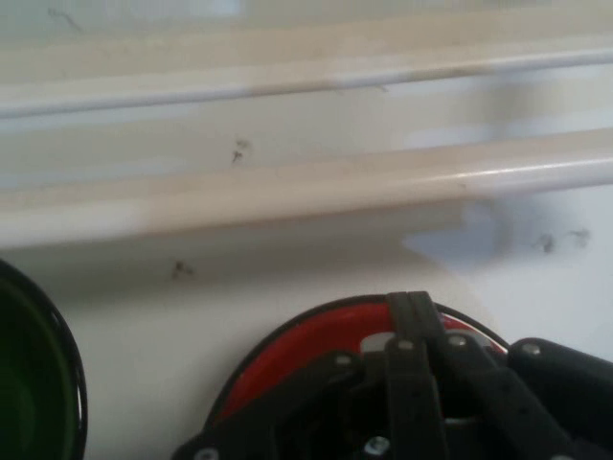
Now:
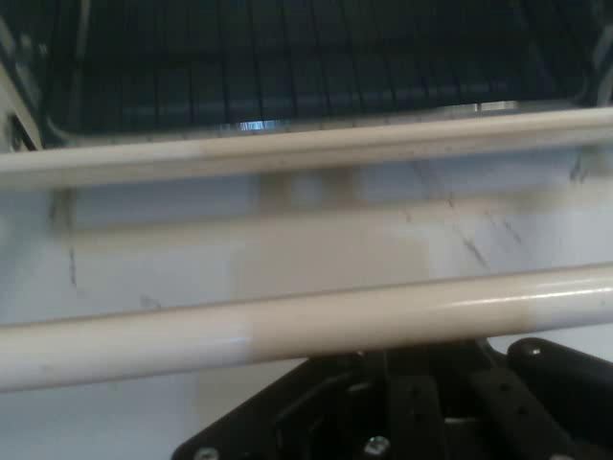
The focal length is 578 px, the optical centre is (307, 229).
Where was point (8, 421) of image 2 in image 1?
out of view
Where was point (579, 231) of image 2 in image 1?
out of view
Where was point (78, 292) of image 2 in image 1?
out of view
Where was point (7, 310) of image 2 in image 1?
out of view
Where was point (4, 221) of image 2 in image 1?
out of view
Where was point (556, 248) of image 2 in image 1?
out of view
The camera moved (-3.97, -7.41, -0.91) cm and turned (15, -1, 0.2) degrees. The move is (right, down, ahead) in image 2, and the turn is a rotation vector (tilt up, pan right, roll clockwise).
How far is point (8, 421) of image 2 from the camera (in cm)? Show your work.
Same point in image 1: out of view, so can't triangulate
Estimated depth: about 32.6 cm
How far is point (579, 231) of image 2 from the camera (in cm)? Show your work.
Same point in image 1: out of view, so can't triangulate
Estimated depth: about 39.6 cm
